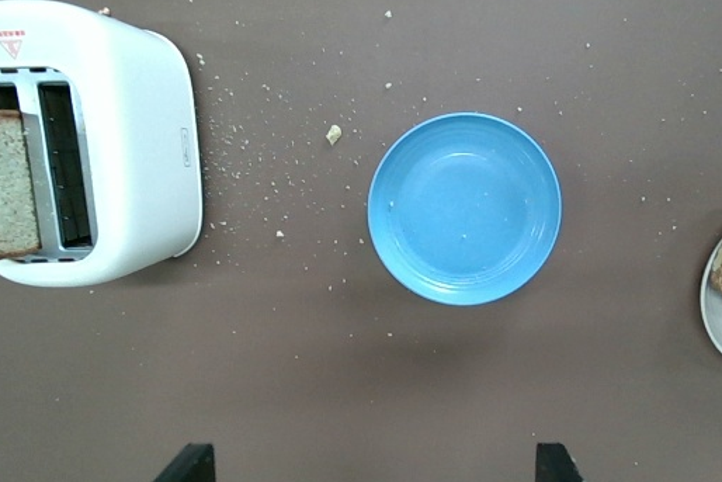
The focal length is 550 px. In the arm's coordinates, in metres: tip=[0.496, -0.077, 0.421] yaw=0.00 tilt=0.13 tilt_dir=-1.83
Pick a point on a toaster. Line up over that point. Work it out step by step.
Toaster: pixel (100, 87)
Going straight down, the gripper lands at: (415, 221)
Error right in the image ≈ -0.233 m
Error up in the image ≈ 0.133 m
Image right, in the arm's axes = (cos(yaw), sin(yaw)) = (cos(0.00), sin(0.00)) = (1.000, 0.000)
Image up, in the arm's axes = (-sin(yaw), cos(yaw)) = (0.000, 1.000)
Move = error right × image right + error up × image up = -0.233 × (1.000, 0.000) + 0.133 × (0.000, 1.000) = (-0.233, 0.133) m
New position = tip + move = (0.496, -0.077) + (-0.233, 0.133) = (0.263, 0.056) m
Length of the move = √((-0.233)² + 0.133²) = 0.268 m
Lined up to begin with (within 0.02 m)? 0.268 ≥ 0.02, so no
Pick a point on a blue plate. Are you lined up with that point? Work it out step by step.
Blue plate: pixel (465, 208)
Going straight down, the gripper lands at: (415, 221)
Error right in the image ≈ 0.053 m
Error up in the image ≈ 0.012 m
Image right, in the arm's axes = (cos(yaw), sin(yaw)) = (cos(0.00), sin(0.00)) = (1.000, 0.000)
Image up, in the arm's axes = (-sin(yaw), cos(yaw)) = (0.000, 1.000)
Move = error right × image right + error up × image up = 0.053 × (1.000, 0.000) + 0.012 × (0.000, 1.000) = (0.053, 0.012) m
New position = tip + move = (0.496, -0.077) + (0.053, 0.012) = (0.549, -0.065) m
Length of the move = √(0.053² + 0.012²) = 0.054 m
Lined up (within 0.02 m)? 0.054 ≥ 0.02, so no
